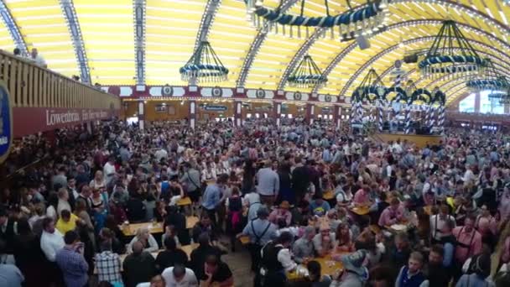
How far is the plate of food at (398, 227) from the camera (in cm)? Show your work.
Edge pixels: (390, 227), (407, 227)
Actual size ≈ 27.2 cm
Size in the image = 407 − 390 = 17 px
Focal length ≈ 390 px
Depth = focal length × actual size ÷ size in the image = 390 × 27.2 ÷ 17 = 624.0 cm
